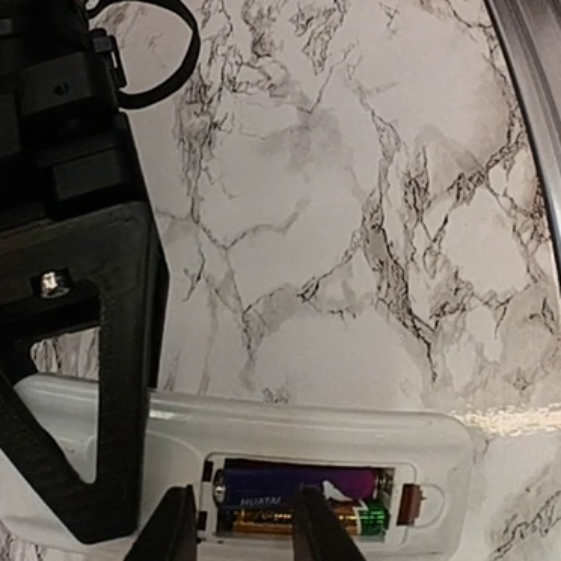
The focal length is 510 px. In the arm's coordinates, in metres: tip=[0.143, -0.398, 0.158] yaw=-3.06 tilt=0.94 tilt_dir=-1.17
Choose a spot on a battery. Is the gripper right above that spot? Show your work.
Battery: pixel (248, 483)
Where the gripper would land: (287, 501)
Error right in the picture ≈ -0.010 m
Error up in the picture ≈ 0.005 m
Picture right, in the arm's axes = (cos(yaw), sin(yaw)) = (cos(-3.06), sin(-3.06)) = (-0.997, -0.082)
Picture up, in the arm's axes = (-sin(yaw), cos(yaw)) = (0.082, -0.997)
Move = error right * picture right + error up * picture up = -0.010 * (-0.997, -0.082) + 0.005 * (0.082, -0.997) = (0.010, -0.004) m
Goal = tip + move = (0.143, -0.398) + (0.010, -0.004) = (0.153, -0.402) m
Length of the move = sqrt(0.010^2 + (-0.004)^2) = 0.011 m
Lined up (within 0.02 m)? 0.011 < 0.02, so yes
